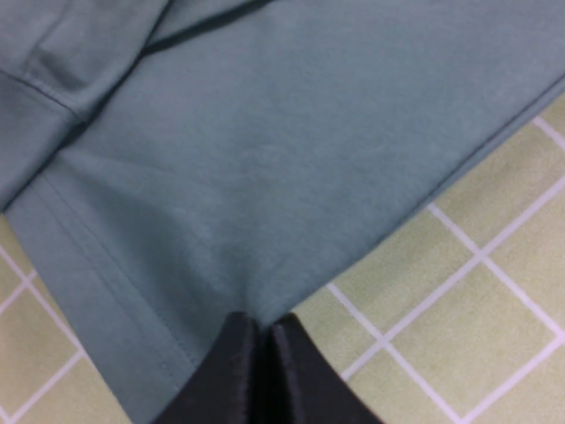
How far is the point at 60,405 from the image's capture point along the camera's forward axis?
226 millimetres

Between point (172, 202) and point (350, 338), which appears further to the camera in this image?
point (350, 338)

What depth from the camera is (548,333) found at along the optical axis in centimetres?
20.2

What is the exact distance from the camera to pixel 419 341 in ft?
0.686

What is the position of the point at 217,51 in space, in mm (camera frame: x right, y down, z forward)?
(-24, -59, 195)

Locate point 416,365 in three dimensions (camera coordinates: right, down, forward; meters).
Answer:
(0.052, 0.059, 0.209)

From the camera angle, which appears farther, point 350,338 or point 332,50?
point 350,338

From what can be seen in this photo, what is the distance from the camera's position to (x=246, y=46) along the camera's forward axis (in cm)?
19.3

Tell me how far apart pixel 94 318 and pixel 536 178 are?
6.81 inches

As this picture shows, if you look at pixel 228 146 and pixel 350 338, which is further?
pixel 350 338

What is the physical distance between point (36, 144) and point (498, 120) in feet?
0.539

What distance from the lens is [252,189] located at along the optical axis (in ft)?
0.604

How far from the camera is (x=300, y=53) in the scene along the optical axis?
0.616ft

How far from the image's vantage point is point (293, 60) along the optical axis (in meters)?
0.188

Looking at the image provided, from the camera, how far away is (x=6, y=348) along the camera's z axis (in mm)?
230

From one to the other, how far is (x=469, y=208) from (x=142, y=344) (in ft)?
0.437

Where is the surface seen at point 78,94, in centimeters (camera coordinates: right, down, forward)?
(-7.7, -4.5, 19.9)

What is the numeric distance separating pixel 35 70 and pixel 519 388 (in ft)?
0.709

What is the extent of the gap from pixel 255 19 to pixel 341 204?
7.6 cm

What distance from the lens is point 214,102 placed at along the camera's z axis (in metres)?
0.192

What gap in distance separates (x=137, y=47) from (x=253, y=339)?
5.45 inches
